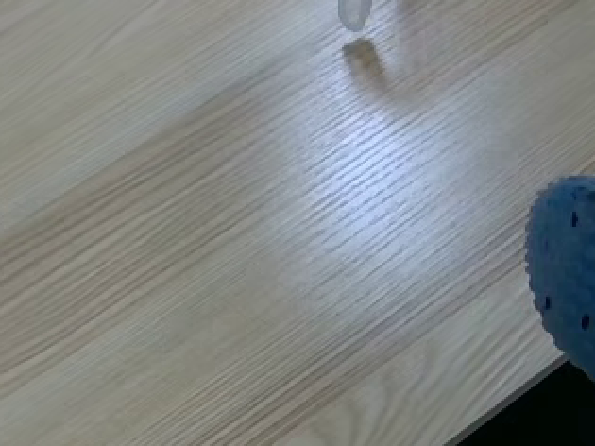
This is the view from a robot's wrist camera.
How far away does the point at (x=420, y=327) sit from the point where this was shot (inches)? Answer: 12.4 inches.
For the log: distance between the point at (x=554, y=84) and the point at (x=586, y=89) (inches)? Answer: 0.5 inches.
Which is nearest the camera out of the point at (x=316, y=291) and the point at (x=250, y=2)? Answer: The point at (x=316, y=291).
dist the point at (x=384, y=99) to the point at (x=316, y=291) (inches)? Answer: 4.2 inches.
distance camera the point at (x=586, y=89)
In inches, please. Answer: 14.1 inches.
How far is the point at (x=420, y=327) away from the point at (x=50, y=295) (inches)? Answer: 6.6 inches.
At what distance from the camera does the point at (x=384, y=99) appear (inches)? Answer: 14.6 inches.
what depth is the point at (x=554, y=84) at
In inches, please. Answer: 14.3 inches.
